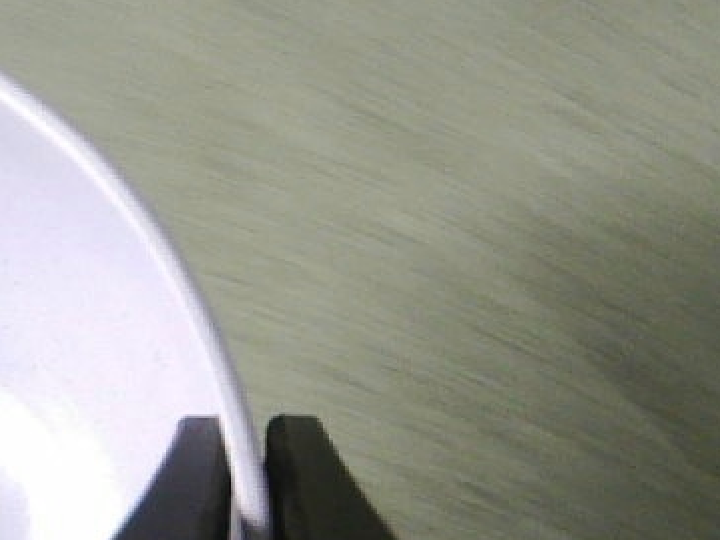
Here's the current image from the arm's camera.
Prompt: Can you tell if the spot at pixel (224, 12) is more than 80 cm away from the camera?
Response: No

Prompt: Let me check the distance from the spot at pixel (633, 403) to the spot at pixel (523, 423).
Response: Roughly 3.1 cm in a straight line.

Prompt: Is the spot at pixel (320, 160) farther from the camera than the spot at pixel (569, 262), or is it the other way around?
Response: Farther: the spot at pixel (320, 160)

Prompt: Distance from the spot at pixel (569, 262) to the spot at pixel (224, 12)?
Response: Just about 20.7 cm.

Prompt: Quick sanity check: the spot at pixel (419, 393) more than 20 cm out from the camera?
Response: Yes

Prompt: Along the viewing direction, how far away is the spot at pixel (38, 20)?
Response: 50.2 cm or so.

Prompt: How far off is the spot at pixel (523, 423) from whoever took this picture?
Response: That's 29.4 cm.

